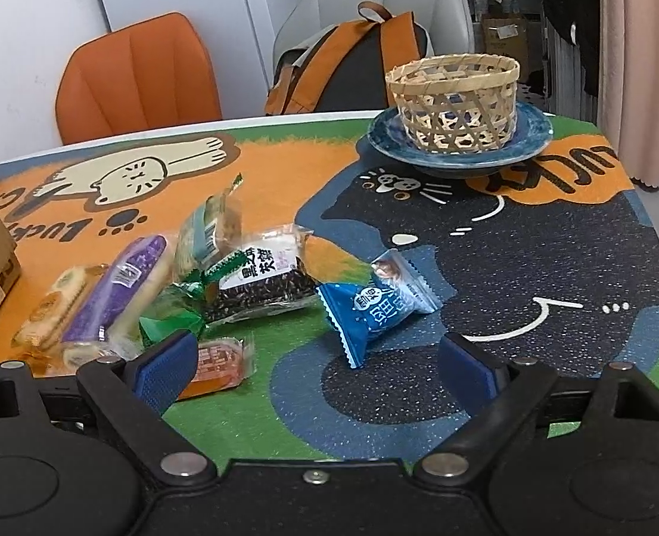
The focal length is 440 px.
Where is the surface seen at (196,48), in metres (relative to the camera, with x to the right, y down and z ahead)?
(-0.337, -0.551, 0.995)

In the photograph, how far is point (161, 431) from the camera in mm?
66

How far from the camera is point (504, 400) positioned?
0.078 metres

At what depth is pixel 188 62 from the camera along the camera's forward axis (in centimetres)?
101.1

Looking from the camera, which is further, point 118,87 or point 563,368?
point 118,87

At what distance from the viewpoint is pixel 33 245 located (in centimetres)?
39.9

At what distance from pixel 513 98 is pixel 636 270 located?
0.165m

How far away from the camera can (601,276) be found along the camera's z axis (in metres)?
0.234

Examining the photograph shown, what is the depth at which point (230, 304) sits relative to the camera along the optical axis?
0.805 ft

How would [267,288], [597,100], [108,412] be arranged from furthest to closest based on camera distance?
[597,100] > [267,288] > [108,412]

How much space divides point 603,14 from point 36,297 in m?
1.625

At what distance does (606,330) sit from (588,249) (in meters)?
0.070

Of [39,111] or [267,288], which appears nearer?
[267,288]

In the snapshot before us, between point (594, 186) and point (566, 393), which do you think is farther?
point (594, 186)

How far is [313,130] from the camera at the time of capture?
0.481m

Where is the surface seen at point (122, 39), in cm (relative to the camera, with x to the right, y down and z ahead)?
(-58.4, -63.3, 103.6)

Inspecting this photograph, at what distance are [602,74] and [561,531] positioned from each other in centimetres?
163.2

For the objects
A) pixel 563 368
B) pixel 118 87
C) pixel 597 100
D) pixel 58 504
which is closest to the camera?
pixel 58 504

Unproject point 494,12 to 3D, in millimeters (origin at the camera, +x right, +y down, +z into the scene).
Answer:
(1072, -1596, 2353)

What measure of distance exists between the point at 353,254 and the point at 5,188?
640 millimetres

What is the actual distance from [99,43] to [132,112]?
244mm

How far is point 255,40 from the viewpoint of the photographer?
41.74 inches

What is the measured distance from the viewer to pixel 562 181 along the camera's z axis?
1.046ft
